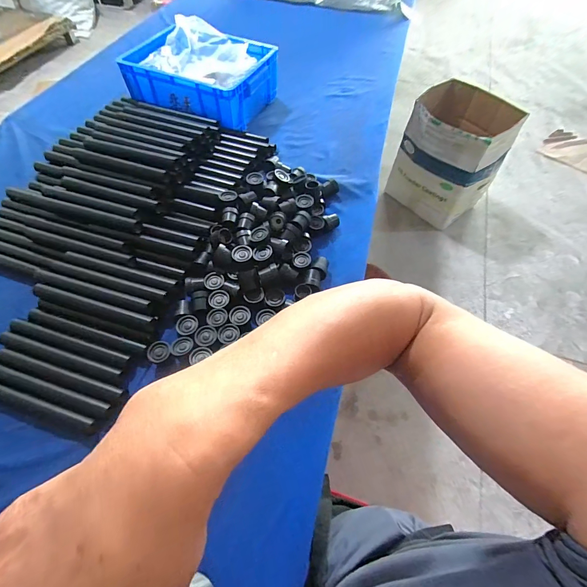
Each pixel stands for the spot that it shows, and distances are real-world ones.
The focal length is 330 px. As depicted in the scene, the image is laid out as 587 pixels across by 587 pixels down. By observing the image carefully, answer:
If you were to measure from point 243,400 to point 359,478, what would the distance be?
1092 mm

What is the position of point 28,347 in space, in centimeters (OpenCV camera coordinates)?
(-42.7, 8.7, 52.5)

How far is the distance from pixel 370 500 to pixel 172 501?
3.662ft

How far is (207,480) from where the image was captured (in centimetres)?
13.4

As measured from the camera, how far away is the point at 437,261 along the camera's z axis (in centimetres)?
145.2

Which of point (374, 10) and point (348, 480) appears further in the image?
point (374, 10)

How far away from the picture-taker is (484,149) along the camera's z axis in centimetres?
117.7

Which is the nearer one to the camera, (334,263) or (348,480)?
(334,263)

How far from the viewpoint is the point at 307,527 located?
451 millimetres

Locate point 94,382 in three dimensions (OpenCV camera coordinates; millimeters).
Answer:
(-308, 138, 504)

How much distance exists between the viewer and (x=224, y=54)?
2.806 ft

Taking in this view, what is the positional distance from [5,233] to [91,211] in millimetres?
176

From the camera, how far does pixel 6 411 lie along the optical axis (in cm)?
48.7

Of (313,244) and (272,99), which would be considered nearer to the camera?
(313,244)

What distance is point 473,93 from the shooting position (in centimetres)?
132.0

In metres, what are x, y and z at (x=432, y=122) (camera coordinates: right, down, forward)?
(0.545, -0.668, 1.273)

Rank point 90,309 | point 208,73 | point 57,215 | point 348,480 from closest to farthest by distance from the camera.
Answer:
1. point 90,309
2. point 57,215
3. point 208,73
4. point 348,480

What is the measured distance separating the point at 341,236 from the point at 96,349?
1.595 ft

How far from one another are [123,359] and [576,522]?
537mm

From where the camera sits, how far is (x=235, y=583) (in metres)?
0.388

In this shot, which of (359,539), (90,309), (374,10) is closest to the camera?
(359,539)

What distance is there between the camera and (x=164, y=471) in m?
0.130

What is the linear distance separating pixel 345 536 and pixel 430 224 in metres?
1.405
